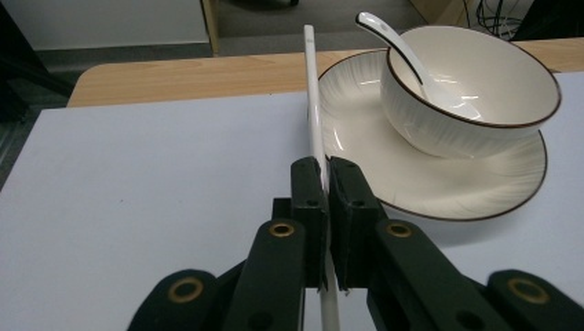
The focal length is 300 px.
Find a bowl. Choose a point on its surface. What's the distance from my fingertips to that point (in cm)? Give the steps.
Where the fingertips would meet: at (319, 182), depth ≈ 11.2 cm
Bowl: at (484, 69), depth ≈ 23.3 cm
Forward = object depth - fingertip depth = 23.3 - 11.2 = 12.1 cm
Right of the fingertips ≈ 14.2 cm
Down from the fingertips ≈ -8.2 cm
Total distance = sqrt(forward^2 + right^2 + down^2) = sqrt(12.1^2 + 14.2^2 + (-8.2)^2) = 20.4 cm
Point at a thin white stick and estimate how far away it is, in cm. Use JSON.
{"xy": [329, 302], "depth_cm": 8.6}
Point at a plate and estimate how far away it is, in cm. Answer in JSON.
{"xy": [437, 188], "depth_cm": 22.3}
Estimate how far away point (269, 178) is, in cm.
23.1
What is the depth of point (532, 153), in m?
0.218
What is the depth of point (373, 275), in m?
0.076
